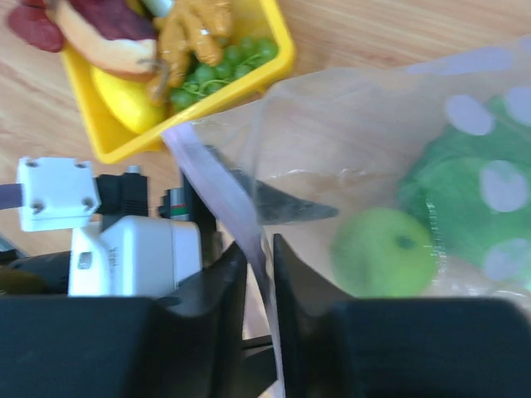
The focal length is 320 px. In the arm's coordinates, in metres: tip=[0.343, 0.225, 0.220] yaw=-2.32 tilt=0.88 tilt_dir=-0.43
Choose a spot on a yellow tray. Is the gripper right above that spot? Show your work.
Yellow tray: at (104, 133)
Where the gripper would land: (259, 241)
Error right in the picture ≈ -0.249 m
Error up in the picture ≈ 0.084 m
Picture right, in the arm's axes = (cos(yaw), sin(yaw)) = (cos(-2.32), sin(-2.32)) = (-0.681, -0.732)
Picture up, in the arm's axes = (-sin(yaw), cos(yaw)) = (0.732, -0.681)
Move = error right × picture right + error up × picture up = -0.249 × (-0.681, -0.732) + 0.084 × (0.732, -0.681) = (0.231, 0.125) m
Target = tip + move = (0.343, 0.225) + (0.231, 0.125) = (0.574, 0.350) m
Distance to move = √(0.231² + 0.125²) = 0.263 m
Lined up (within 0.02 m)? 0.263 ≥ 0.02, so no
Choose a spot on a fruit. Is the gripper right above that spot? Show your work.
Fruit: at (124, 97)
Where the gripper would land: (259, 241)
Error right in the picture ≈ -0.214 m
Error up in the picture ≈ 0.121 m
Picture right, in the arm's axes = (cos(yaw), sin(yaw)) = (cos(-2.32), sin(-2.32)) = (-0.681, -0.732)
Picture up, in the arm's axes = (-sin(yaw), cos(yaw)) = (0.732, -0.681)
Move = error right × picture right + error up × picture up = -0.214 × (-0.681, -0.732) + 0.121 × (0.732, -0.681) = (0.234, 0.074) m
Target = tip + move = (0.343, 0.225) + (0.234, 0.074) = (0.577, 0.299) m
Distance to move = √(0.234² + 0.074²) = 0.245 m
Lined up (within 0.02 m)? 0.245 ≥ 0.02, so no
